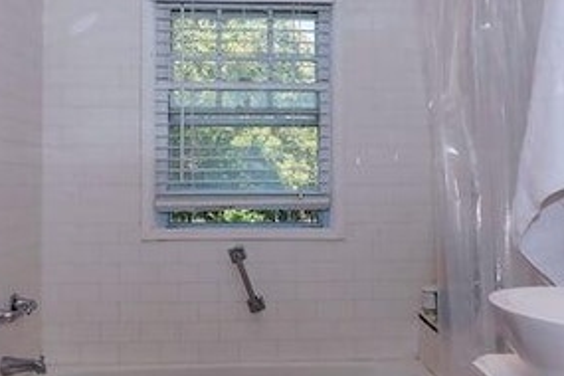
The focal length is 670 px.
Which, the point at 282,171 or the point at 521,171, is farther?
the point at 282,171

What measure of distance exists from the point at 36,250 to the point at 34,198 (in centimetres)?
22

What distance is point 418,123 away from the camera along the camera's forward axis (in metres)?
3.07

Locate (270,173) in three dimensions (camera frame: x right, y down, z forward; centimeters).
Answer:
(-5, -6, 308)

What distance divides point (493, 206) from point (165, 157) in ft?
5.16

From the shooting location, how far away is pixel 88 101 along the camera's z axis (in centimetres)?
306

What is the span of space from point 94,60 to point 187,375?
1449 mm

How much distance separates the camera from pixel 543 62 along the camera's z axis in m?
1.68

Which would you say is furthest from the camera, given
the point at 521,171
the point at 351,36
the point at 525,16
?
the point at 351,36

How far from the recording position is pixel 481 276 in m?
2.05

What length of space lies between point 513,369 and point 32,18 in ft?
8.02

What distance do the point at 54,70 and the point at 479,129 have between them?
193 cm

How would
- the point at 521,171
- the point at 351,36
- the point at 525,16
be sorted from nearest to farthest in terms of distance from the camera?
1. the point at 521,171
2. the point at 525,16
3. the point at 351,36

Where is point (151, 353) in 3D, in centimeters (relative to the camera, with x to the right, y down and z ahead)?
(-58, 74, 303)

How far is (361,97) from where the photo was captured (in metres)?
3.06

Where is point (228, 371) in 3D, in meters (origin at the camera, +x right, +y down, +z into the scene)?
(-0.23, 0.81, 2.97)

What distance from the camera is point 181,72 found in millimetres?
3096

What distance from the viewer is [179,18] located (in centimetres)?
310

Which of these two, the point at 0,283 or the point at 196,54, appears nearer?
the point at 0,283

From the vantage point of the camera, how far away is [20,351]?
9.10ft

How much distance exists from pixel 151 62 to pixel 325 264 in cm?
119

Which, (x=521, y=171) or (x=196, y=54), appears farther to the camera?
(x=196, y=54)

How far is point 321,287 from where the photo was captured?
305 centimetres
